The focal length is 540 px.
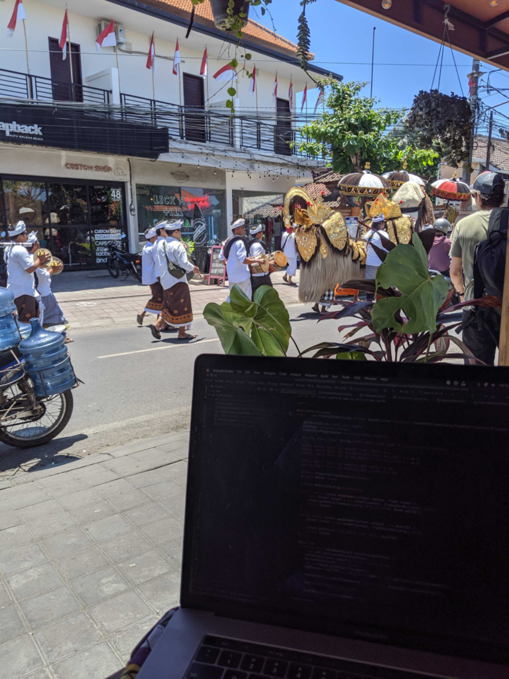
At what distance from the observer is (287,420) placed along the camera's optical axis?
1.06 m

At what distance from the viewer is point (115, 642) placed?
2029mm

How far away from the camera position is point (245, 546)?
108 cm

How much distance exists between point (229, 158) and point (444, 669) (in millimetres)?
18488

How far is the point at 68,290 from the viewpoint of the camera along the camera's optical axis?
1316 cm

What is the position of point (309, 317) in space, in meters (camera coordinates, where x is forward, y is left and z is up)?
(9.95, -1.00, 0.41)

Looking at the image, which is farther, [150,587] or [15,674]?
[150,587]

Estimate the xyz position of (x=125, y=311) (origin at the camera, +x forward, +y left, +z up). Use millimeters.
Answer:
(10633, 2523, 551)

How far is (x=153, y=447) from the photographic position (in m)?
4.07

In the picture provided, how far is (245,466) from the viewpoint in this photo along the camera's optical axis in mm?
1086

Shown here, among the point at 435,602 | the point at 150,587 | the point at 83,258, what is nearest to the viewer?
the point at 435,602

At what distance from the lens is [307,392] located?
105 cm

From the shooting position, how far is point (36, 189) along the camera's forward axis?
1450 centimetres

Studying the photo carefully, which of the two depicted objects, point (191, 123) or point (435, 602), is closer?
point (435, 602)

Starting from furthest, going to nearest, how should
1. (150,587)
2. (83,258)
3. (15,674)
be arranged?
1. (83,258)
2. (150,587)
3. (15,674)

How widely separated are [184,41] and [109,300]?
993cm

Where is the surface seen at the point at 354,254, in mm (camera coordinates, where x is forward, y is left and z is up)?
(9070, -1665, 1422)

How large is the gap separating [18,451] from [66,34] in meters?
12.8

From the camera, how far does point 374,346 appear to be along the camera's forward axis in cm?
669

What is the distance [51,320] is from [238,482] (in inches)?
273

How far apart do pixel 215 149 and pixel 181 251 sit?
35.5ft

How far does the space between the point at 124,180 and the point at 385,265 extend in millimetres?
16165

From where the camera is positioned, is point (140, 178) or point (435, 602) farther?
point (140, 178)
